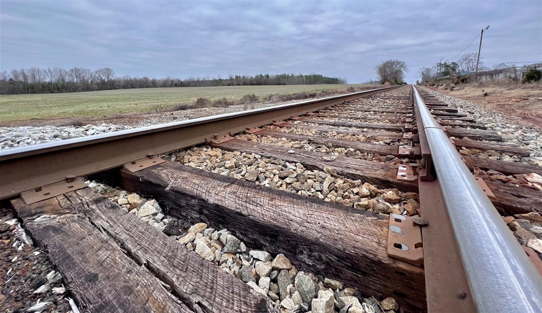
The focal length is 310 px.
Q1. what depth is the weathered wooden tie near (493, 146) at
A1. 174.2 cm

